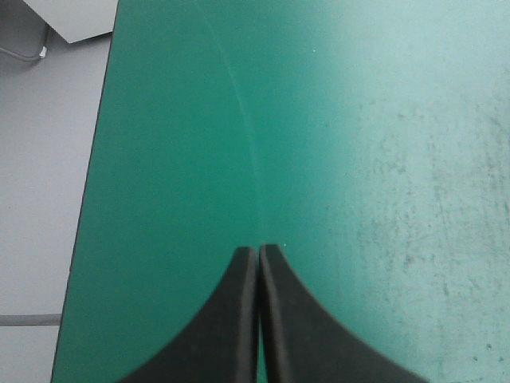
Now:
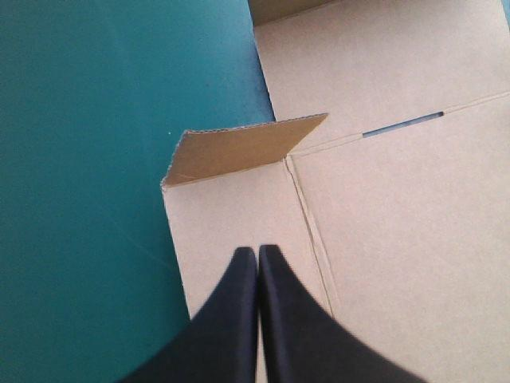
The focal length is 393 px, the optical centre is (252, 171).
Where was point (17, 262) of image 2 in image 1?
[124, 333]
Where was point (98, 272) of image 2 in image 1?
hidden
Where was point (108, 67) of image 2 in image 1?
[242, 177]
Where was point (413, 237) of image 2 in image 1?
out of view
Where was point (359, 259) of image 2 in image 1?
out of view
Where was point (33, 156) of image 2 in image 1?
[162, 240]
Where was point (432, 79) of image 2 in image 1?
out of view
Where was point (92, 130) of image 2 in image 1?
[217, 228]
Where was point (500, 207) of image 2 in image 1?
out of view
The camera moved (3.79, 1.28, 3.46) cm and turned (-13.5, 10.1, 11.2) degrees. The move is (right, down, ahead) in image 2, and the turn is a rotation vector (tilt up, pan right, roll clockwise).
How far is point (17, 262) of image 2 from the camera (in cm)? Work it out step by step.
In image 1: (124, 333)
Lens distortion: small
Corrected for the turn = (124, 333) rotated by (13.5, -10.1, -11.2) degrees = (81, 268)
Parallax in x = 81 - 17 = 64 px
Pixels from centre = 81 - 252 = -171 px
Depth = (focal length * move right - pixels from centre * move ahead) / parallax = (393 * 3.79 - (-171) * 3.46) / 64 = (1489.47 - (-591.66)) / 64 = 2081.13 / 64 = 32.5 cm
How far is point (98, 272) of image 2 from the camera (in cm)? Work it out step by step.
In image 1: hidden, so can't triangulate
Estimated depth: about 32.3 cm
